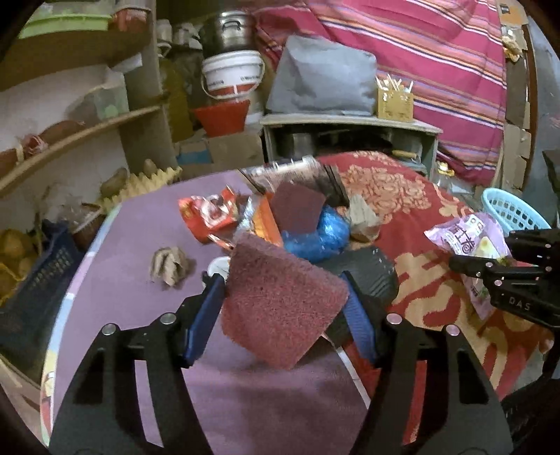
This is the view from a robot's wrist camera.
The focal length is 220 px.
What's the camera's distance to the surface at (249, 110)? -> 35.7 in.
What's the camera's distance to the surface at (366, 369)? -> 5.1 in.
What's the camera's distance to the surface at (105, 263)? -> 10.1 in.
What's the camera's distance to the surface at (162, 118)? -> 25.1 in.
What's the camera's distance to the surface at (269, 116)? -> 34.9 in.
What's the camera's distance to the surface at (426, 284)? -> 7.3 in.
